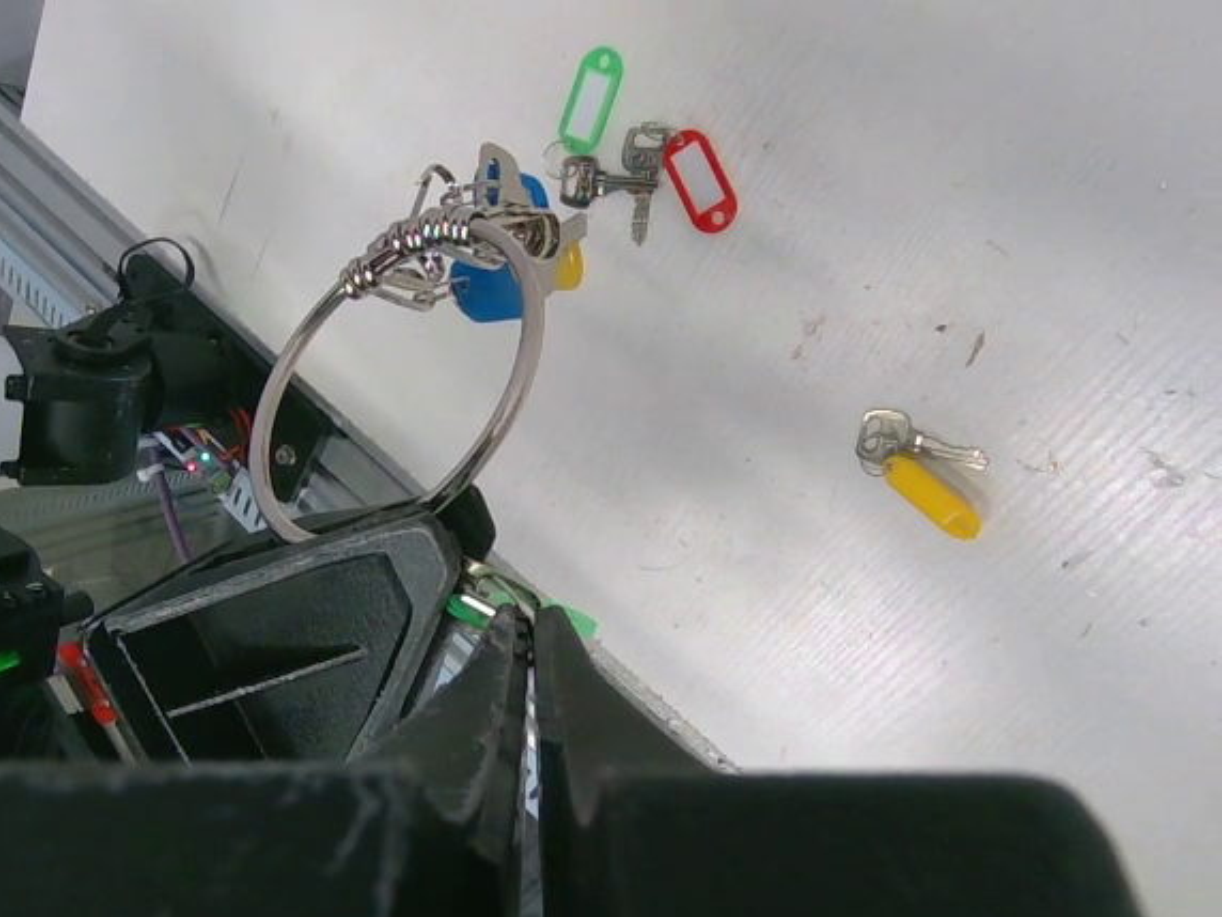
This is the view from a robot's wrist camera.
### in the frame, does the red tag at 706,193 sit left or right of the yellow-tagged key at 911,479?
left

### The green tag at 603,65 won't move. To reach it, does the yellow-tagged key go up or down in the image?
up

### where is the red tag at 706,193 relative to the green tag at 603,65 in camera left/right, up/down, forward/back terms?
4.6 cm right, 6.5 cm down, 0.9 cm back

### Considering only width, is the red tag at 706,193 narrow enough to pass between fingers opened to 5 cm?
yes

